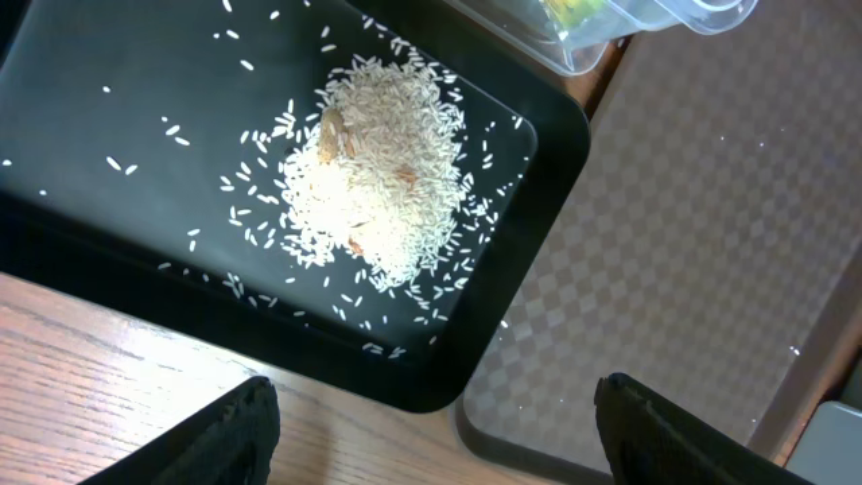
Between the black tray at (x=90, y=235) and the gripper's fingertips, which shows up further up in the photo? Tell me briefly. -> In the photo, the black tray at (x=90, y=235) appears further up.
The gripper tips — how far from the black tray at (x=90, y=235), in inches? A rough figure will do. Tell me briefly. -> The gap is 8 in.
